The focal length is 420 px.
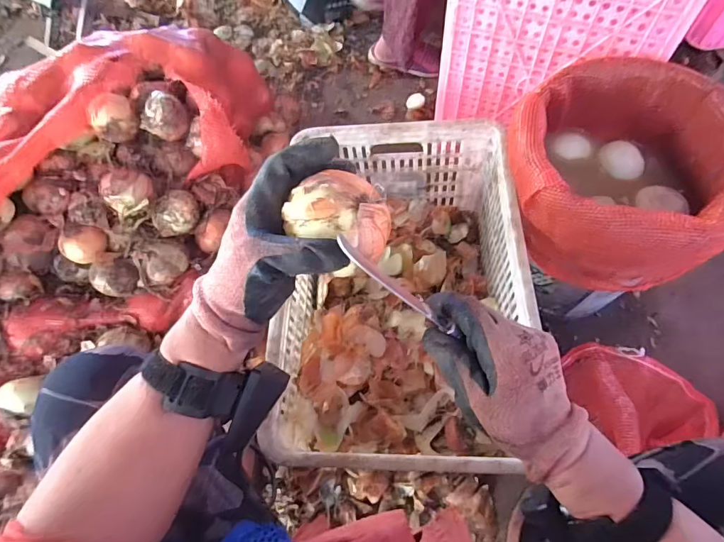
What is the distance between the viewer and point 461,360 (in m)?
0.311

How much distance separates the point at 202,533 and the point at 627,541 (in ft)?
1.069

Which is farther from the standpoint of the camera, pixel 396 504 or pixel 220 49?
pixel 220 49

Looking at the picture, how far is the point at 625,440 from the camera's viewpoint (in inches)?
27.20

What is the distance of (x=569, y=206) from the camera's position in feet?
1.722

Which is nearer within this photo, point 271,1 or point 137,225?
point 137,225

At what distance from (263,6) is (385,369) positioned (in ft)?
3.760

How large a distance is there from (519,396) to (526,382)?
1.1cm

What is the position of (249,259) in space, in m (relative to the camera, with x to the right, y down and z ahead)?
(-0.078, -0.008, 0.296)

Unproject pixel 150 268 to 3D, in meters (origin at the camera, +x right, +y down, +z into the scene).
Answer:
(-0.369, -0.004, 0.745)

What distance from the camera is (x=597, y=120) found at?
69.5 cm

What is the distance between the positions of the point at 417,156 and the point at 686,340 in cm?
65.9

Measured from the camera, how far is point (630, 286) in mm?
641

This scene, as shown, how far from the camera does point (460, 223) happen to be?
89.7 centimetres

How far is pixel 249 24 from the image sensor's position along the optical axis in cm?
124.5

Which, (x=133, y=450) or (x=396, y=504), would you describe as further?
(x=396, y=504)

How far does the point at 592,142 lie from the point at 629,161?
6.9cm

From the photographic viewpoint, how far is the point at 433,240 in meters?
0.893

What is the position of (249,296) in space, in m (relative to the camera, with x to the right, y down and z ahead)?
(-0.082, 0.019, 0.312)

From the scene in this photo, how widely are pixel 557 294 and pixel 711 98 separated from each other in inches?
13.99

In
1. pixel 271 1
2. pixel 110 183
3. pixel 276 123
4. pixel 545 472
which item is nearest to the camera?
pixel 545 472

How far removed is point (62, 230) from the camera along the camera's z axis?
2.445 ft

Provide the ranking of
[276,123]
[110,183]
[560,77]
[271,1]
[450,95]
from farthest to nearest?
1. [271,1]
2. [276,123]
3. [450,95]
4. [110,183]
5. [560,77]
